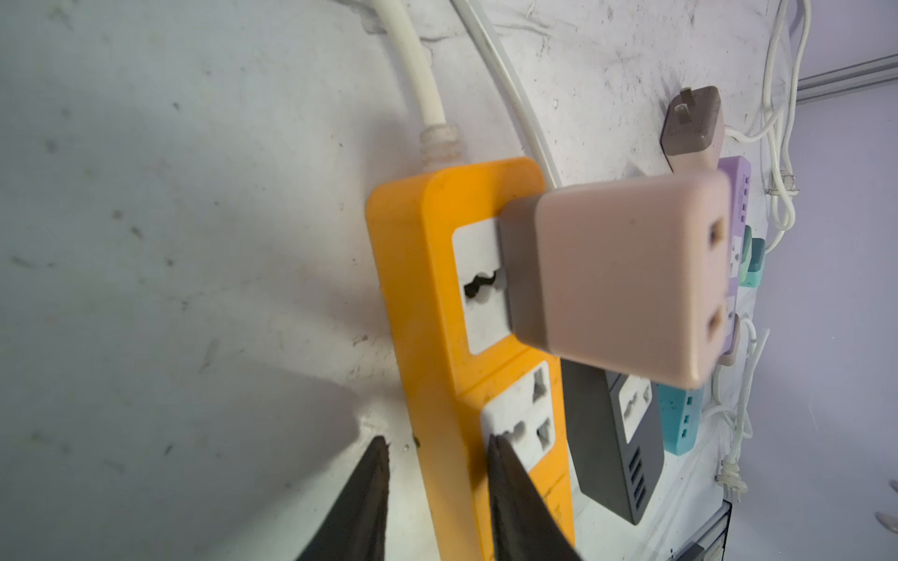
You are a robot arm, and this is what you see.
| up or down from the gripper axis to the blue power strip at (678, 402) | down |
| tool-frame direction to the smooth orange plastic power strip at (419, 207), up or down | up |
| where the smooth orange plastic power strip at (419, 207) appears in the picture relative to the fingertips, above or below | above |
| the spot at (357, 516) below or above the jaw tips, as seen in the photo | below |
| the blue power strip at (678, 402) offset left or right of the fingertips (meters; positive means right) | 0.168 |
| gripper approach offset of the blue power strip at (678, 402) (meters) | 0.097 |
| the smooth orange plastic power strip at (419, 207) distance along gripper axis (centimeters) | 1.3 |
